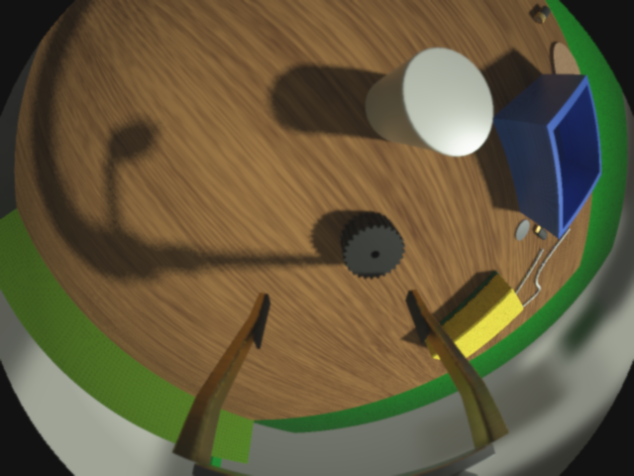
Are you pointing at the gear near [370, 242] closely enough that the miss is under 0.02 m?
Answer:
no
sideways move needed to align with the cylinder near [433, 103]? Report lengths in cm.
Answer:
right 2.7 cm
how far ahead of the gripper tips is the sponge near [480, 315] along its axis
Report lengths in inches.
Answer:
about 0.4 in
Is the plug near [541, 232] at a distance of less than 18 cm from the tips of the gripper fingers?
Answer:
no
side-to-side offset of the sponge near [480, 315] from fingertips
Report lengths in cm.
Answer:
right 15.0 cm
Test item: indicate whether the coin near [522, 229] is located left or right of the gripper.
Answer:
right
